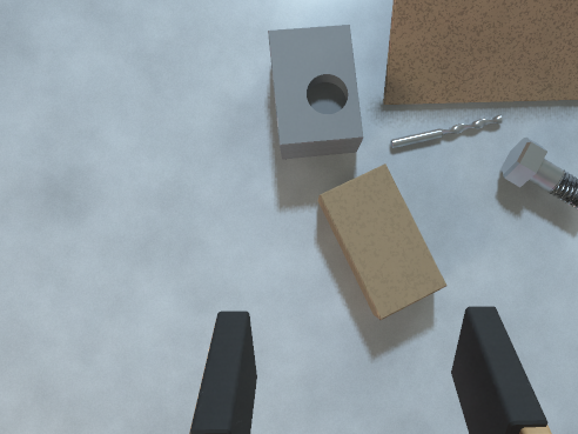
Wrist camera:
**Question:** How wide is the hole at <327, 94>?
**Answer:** ~1 inch

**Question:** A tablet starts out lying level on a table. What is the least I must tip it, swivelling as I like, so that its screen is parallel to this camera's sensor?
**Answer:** ~6°

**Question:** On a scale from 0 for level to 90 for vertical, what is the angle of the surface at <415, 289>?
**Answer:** ~0°

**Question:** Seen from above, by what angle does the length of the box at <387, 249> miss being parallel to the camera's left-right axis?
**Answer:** ~64°

